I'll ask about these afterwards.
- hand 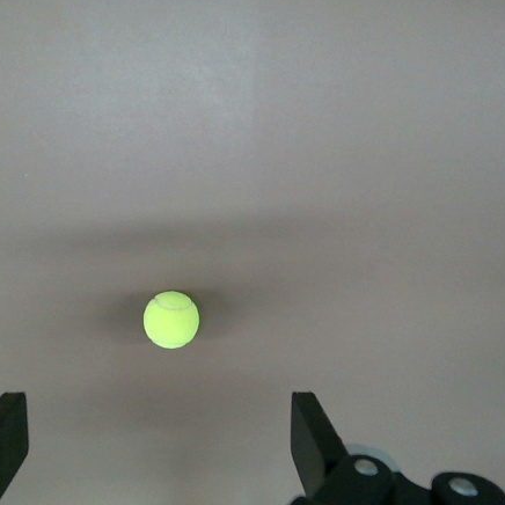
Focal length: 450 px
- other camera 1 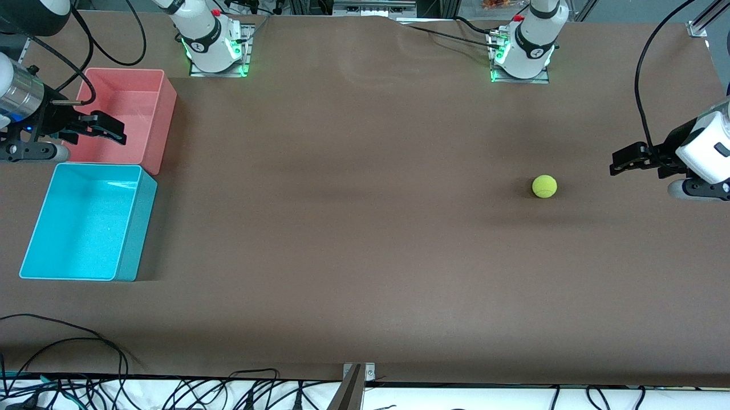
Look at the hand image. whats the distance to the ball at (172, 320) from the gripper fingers 32cm
